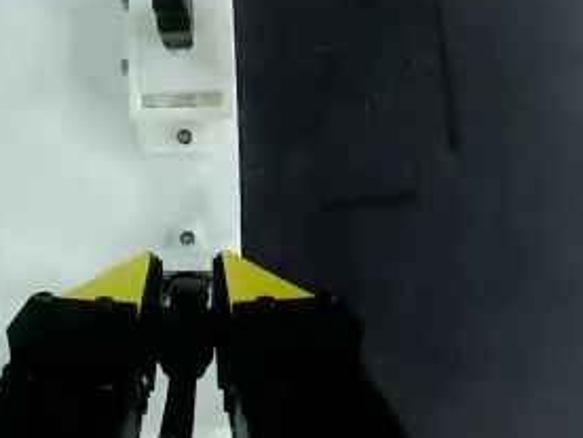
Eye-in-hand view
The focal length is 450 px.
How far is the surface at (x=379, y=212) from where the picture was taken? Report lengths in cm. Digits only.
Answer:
16.2
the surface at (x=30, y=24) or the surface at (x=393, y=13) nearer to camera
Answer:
surface at (x=30, y=24)
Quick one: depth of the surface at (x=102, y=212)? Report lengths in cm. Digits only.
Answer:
13.5
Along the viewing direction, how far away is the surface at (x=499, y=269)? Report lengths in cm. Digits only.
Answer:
17.8
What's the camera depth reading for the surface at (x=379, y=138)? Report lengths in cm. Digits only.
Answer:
15.8
